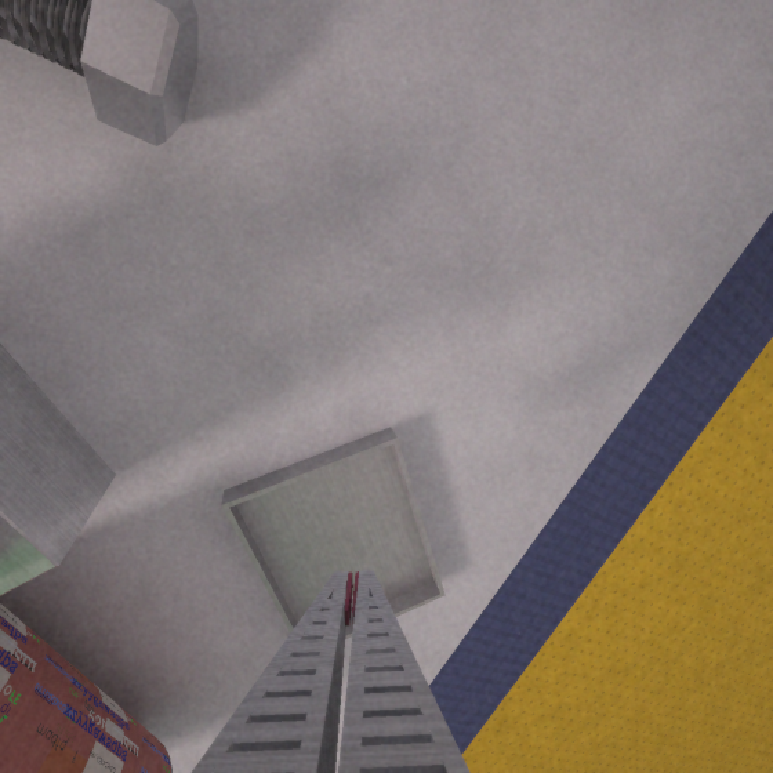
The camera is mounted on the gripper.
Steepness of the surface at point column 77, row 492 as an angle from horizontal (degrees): 90 degrees
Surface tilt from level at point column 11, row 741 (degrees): 72 degrees
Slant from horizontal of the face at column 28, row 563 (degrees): 0 degrees
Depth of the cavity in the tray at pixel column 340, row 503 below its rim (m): 0.008 metres
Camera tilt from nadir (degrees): 24 degrees
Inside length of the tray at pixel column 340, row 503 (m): 0.087 metres
